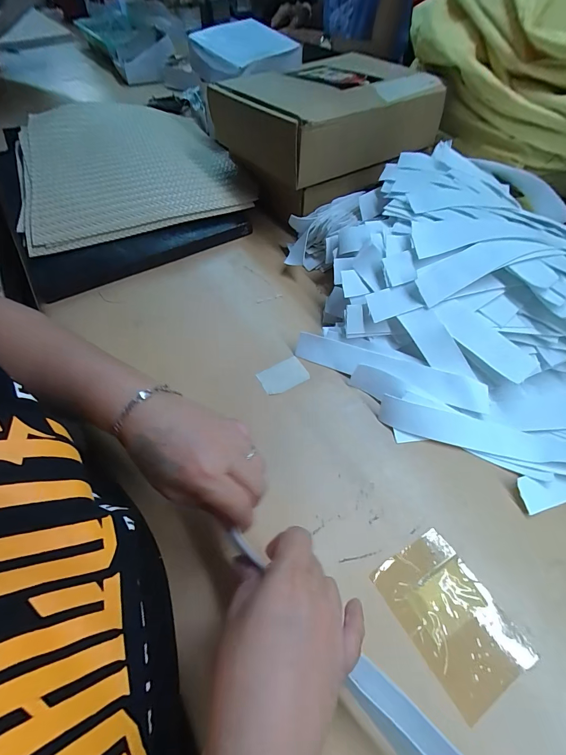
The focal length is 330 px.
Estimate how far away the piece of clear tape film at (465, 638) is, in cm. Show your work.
Edges: (402, 550), (505, 691)
Actual span ≈ 13.3 cm
Span in pixels = √((505 − 402)² + (691 − 550)²) = 175 px
Distance = focal length × actual span / span in pixels = 330 × 13.3 / 175 = 25.1 cm
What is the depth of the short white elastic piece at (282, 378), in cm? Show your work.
Edges: (262, 387), (304, 366)
Actual span ≈ 5.2 cm
Span in pixels = √((304 − 262)² + (387 − 366)²) = 47 px
Distance = focal length × actual span / span in pixels = 330 × 5.2 / 47 = 36.5 cm
